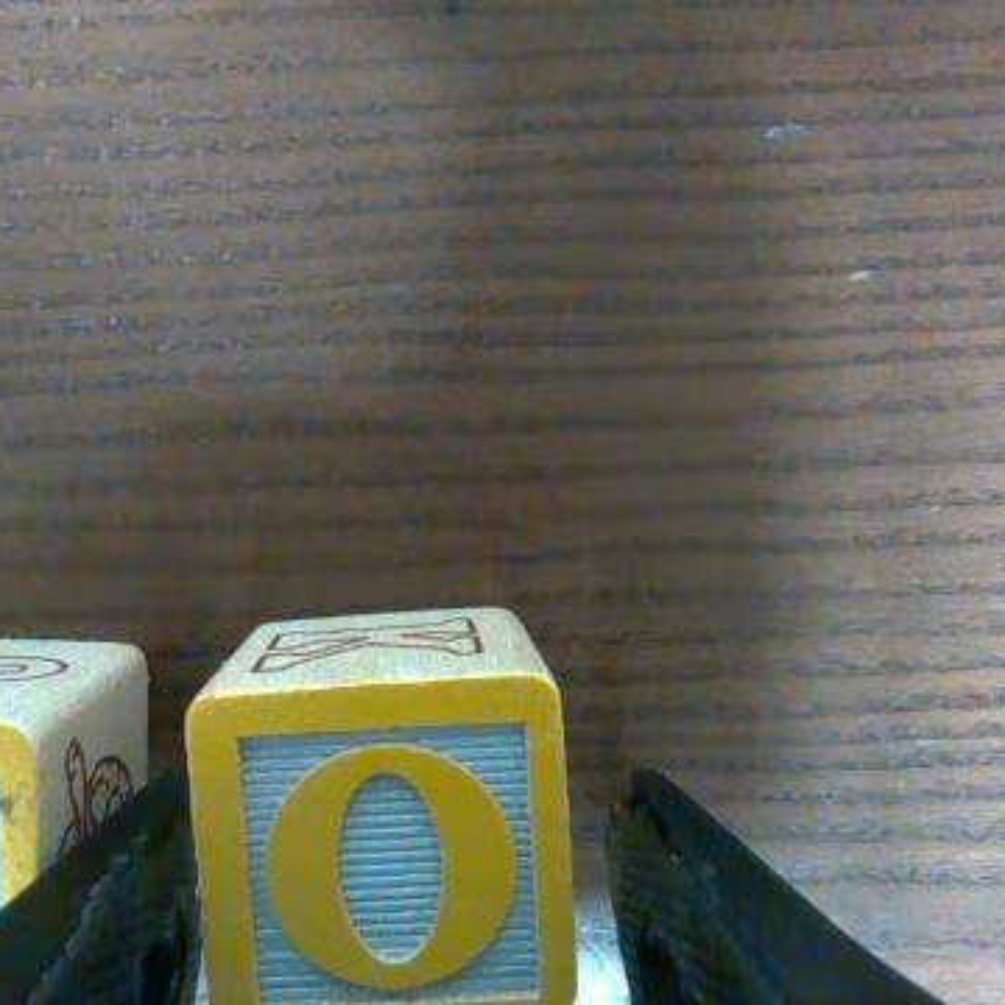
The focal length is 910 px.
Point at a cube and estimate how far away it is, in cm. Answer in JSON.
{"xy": [378, 757], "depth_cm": 7.0}
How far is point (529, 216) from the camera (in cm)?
9.7
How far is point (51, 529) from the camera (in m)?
0.099
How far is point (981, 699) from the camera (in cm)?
9.9
